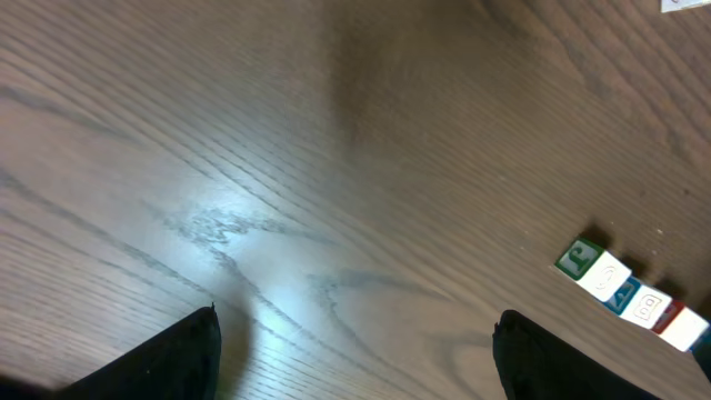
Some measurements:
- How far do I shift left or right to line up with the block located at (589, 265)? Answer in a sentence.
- Relative to the jaws, the side-to-side position of the block located at (589, 265) is 16.5 cm to the right.
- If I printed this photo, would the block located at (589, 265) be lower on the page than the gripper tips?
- No.
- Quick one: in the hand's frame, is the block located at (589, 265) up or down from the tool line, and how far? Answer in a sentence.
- The TCP, moving up or down in the gripper's frame to center on the block located at (589, 265), needs to go 8.1 cm down.
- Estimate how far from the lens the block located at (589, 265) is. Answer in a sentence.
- From where the picture was taken, the block located at (589, 265) is about 25.5 cm away.
